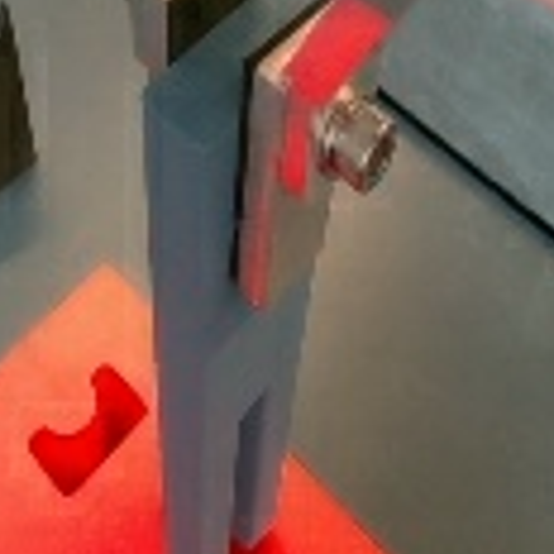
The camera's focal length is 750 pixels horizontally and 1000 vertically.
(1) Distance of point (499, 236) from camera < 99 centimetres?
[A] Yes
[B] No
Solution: [A]
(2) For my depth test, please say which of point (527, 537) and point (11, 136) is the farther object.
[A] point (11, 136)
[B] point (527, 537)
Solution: [A]
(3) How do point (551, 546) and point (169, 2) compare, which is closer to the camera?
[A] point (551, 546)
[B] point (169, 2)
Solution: [B]
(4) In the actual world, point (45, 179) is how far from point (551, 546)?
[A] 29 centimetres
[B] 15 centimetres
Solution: [A]
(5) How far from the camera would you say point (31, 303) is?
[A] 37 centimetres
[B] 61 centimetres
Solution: [A]
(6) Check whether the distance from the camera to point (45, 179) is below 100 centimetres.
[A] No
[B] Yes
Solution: [B]
